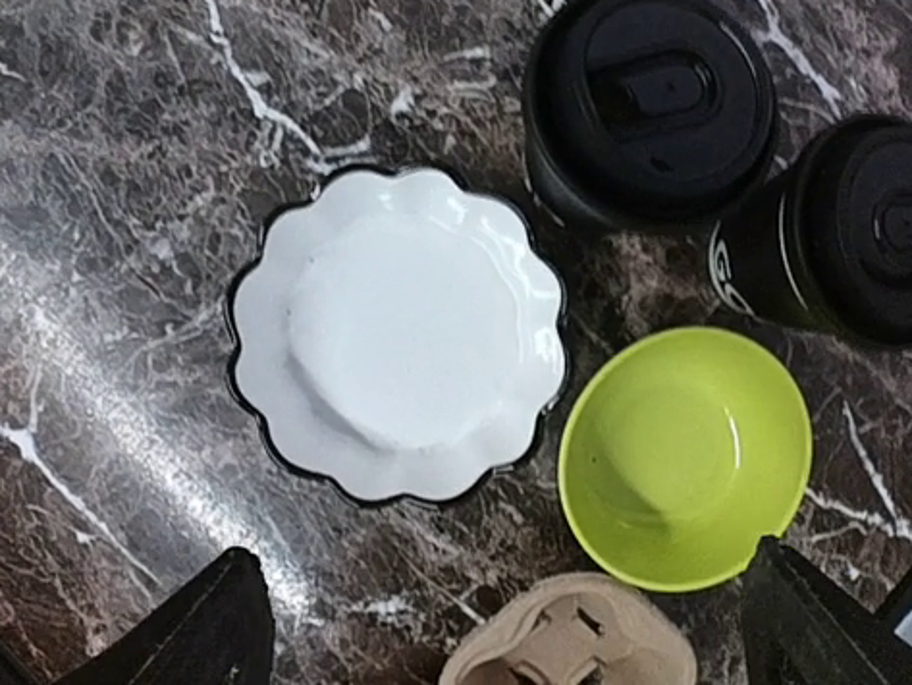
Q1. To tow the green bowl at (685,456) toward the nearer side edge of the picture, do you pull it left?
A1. no

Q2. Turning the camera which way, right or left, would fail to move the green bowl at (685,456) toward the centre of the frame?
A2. left

